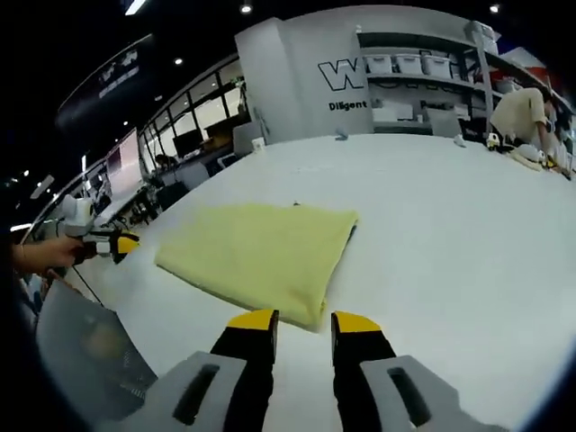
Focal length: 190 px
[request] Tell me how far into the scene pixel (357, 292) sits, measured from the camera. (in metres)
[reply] ~0.197 m
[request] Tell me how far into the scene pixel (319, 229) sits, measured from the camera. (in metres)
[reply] ~0.302 m
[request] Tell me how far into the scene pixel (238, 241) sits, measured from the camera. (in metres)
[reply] ~0.321 m
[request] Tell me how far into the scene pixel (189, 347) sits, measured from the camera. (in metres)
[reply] ~0.166 m
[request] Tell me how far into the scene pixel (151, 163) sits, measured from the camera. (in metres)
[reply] ~4.614 m
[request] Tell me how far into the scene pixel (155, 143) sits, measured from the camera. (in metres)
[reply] ~4.323 m
